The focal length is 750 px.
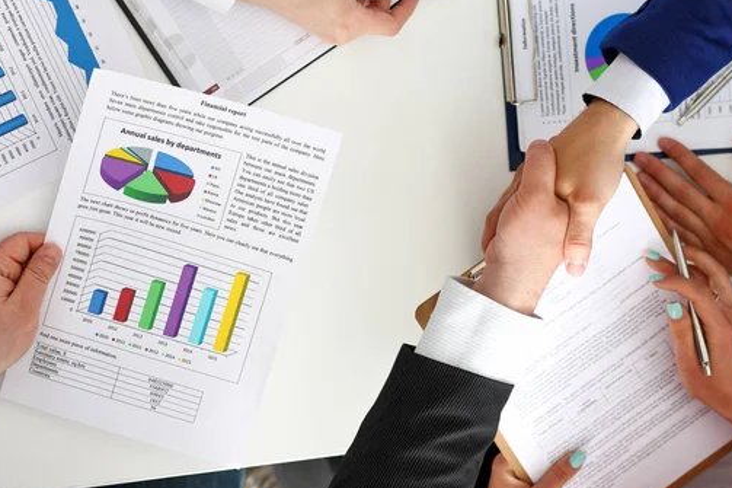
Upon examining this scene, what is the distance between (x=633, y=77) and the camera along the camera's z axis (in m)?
0.75

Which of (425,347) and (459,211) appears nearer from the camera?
(425,347)

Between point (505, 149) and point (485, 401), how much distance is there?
0.99ft

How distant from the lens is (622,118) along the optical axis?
76cm

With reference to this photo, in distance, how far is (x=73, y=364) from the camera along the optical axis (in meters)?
0.80

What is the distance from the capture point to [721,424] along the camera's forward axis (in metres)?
0.84

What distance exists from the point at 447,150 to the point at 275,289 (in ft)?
0.81

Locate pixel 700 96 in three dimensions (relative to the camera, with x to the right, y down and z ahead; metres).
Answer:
(0.38, -0.17, 0.84)

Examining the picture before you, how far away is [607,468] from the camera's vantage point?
2.72 feet

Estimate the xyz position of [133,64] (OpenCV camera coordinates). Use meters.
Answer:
(-0.25, -0.20, 0.81)

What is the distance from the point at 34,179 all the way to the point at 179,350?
241mm

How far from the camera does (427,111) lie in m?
0.84

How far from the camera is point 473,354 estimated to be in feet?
2.31

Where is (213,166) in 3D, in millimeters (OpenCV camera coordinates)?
(-163, -82, 795)

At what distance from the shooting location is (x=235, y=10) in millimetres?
818

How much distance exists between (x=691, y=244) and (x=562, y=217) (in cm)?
24

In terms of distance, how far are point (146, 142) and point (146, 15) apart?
0.47 feet

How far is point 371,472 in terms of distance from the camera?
676mm

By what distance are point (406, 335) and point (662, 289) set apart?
0.29 metres
